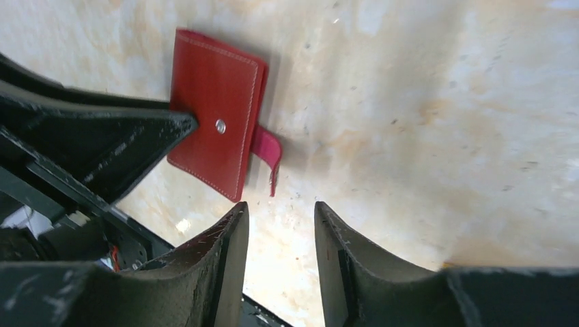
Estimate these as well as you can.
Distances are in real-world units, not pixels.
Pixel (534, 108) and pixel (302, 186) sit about 129 mm from each other.
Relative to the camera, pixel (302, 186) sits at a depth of 202 mm.
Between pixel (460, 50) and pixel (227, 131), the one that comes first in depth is pixel (460, 50).
